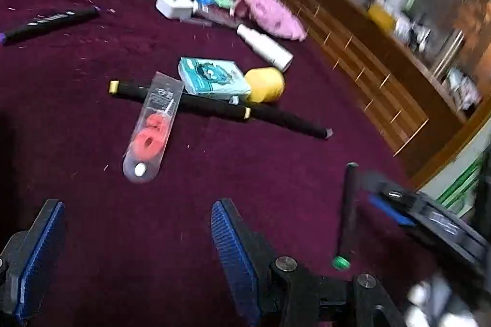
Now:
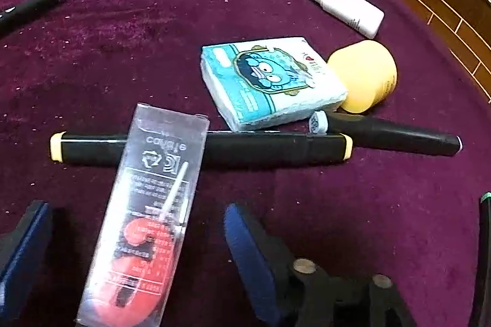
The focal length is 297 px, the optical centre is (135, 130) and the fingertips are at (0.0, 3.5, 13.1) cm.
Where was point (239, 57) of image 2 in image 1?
[198, 65]
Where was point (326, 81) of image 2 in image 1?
[240, 83]
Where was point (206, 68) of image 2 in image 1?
[181, 67]
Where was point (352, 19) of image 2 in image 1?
[270, 58]
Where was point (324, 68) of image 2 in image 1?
[241, 77]
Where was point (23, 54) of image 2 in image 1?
[79, 41]
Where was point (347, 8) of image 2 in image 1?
[269, 51]
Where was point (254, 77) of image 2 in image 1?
[204, 75]
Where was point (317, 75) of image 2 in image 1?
[236, 80]
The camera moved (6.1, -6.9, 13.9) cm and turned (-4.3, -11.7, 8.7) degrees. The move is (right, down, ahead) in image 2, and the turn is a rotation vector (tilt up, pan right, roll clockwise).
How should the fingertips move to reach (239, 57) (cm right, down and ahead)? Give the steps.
Match in image 1: (198, 65)
Lens distortion: small
With the camera's turn undone = (198, 65) rotated by (4.3, 11.7, -8.7) degrees = (254, 22)
Parallax in y = 22 − 57 = -35 px
Pixels from centre = 22 − 130 = -108 px
Depth = (focal length × move down − pixels from centre × move ahead) ÷ parallax = (297 × (-6.9) − (-108) × 13.9) ÷ (-35) = (-2049.3 − (-1501.2)) ÷ (-35) = -548.1 ÷ (-35) = 15.7 cm
Right of the camera ≈ 5.9 cm
Down from the camera ≈ -4.1 cm
From the fingertips = (right, down, depth) − fingertips = (5.9, -4.1, 15.7) − (0.0, 3.5, 13.1) = (5.9, -7.6, 2.6) cm
Between the fingers? no
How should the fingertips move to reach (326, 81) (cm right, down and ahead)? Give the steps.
Match in image 1: (240, 83)
Lens distortion: significant, but it mostly cancels in the depth
With the camera's turn undone = (240, 83) rotated by (4.3, 11.7, -8.7) degrees = (306, 32)
Parallax in y = 32 − 81 = -49 px
Pixels from centre = 32 − 130 = -98 px
Depth = (focal length × move down − pixels from centre × move ahead) ÷ parallax = (297 × (-6.9) − (-98) × 13.9) ÷ (-49) = (-2049.3 − (-1362.2)) ÷ (-49) = -687.1 ÷ (-49) = 14.0 cm
Right of the camera ≈ 10.7 cm
Down from the camera ≈ -2.8 cm
From the fingertips = (right, down, depth) − fingertips = (10.7, -2.8, 14.0) − (0.0, 3.5, 13.1) = (10.7, -6.3, 0.9) cm
Between the fingers? no
